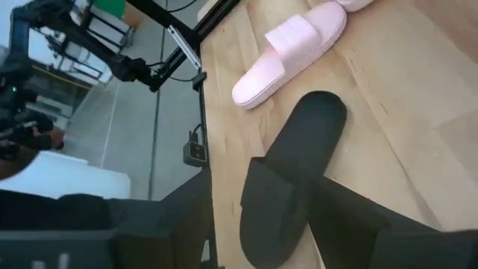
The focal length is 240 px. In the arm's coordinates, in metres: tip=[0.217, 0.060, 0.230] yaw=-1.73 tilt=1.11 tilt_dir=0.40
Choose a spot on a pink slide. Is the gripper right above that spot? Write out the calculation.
Pink slide: at (306, 36)
Going straight down, the gripper lands at: (414, 229)
Offset right in the picture ≈ -0.049 m
Offset up in the picture ≈ 0.298 m
Picture right, in the arm's axes = (cos(yaw), sin(yaw)) = (cos(-1.73), sin(-1.73)) = (-0.159, -0.987)
Picture up, in the arm's axes = (-sin(yaw), cos(yaw)) = (0.987, -0.159)
Move = offset right * picture right + offset up * picture up = -0.049 * (-0.159, -0.987) + 0.298 * (0.987, -0.159) = (0.302, 0.001) m
New position = tip + move = (0.217, 0.060) + (0.302, 0.001) = (0.519, 0.061) m
Distance to move = sqrt(0.302^2 + 0.001^2) = 0.302 m
Lined up (within 0.02 m)? 0.302 >= 0.02, so no
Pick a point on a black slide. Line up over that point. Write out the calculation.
Black slide: at (282, 172)
Going straight down, the gripper lands at: (414, 229)
Offset right in the picture ≈ -0.123 m
Offset up in the picture ≈ 0.083 m
Picture right, in the arm's axes = (cos(yaw), sin(yaw)) = (cos(-1.73), sin(-1.73)) = (-0.159, -0.987)
Picture up, in the arm's axes = (-sin(yaw), cos(yaw)) = (0.987, -0.159)
Move = offset right * picture right + offset up * picture up = -0.123 * (-0.159, -0.987) + 0.083 * (0.987, -0.159) = (0.101, 0.108) m
New position = tip + move = (0.217, 0.060) + (0.101, 0.108) = (0.318, 0.168) m
Distance to move = sqrt(0.101^2 + 0.108^2) = 0.148 m
Lined up to begin with (within 0.02 m)? 0.148 >= 0.02, so no
